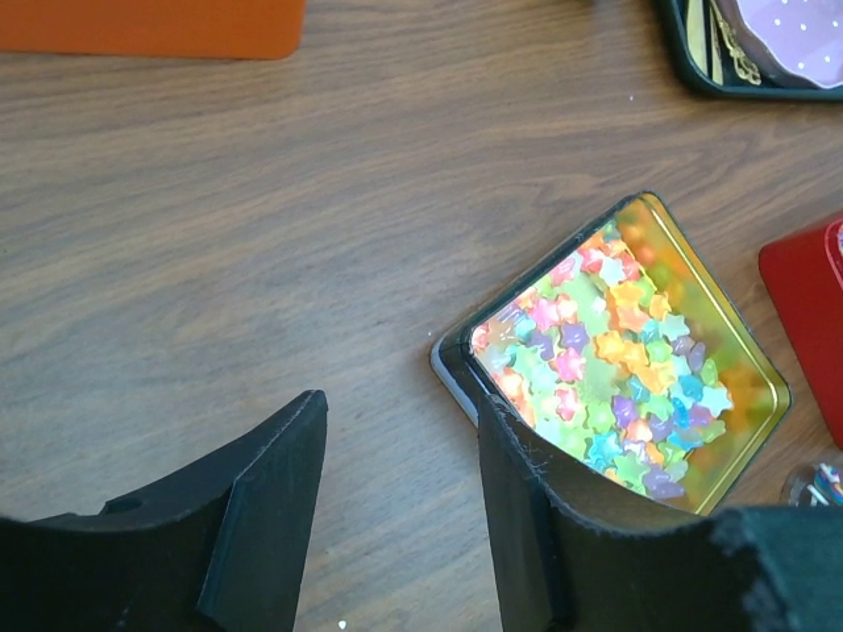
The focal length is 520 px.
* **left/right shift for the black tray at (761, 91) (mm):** 286 to the right
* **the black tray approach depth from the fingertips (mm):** 340
